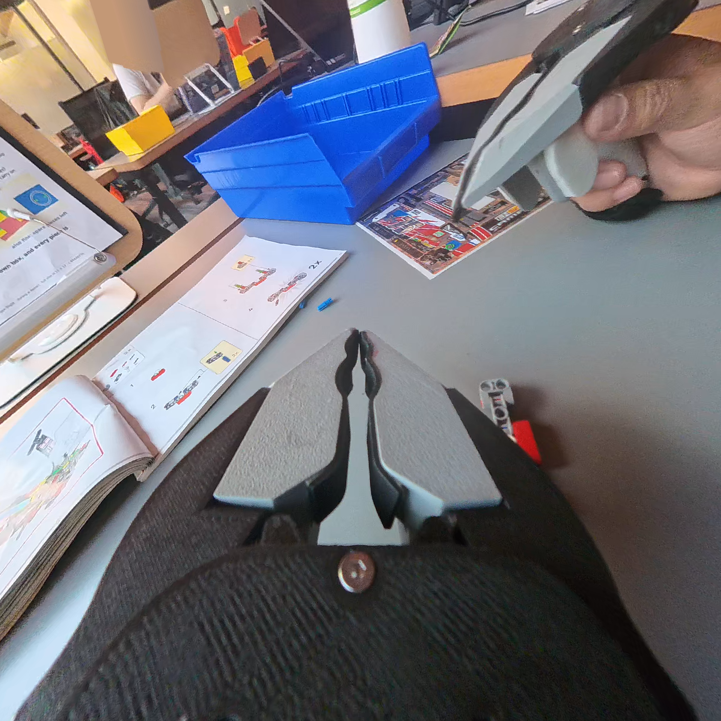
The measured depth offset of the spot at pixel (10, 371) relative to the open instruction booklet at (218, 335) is 12.5 cm.
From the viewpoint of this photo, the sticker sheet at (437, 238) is 28.7 cm away.
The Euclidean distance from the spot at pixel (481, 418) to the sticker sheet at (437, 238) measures 24.5 cm.
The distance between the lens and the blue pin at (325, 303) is 27.9 cm.
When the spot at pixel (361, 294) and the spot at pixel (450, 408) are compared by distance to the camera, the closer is the spot at pixel (450, 408).
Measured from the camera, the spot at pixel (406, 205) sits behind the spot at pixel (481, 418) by 26.2 cm.
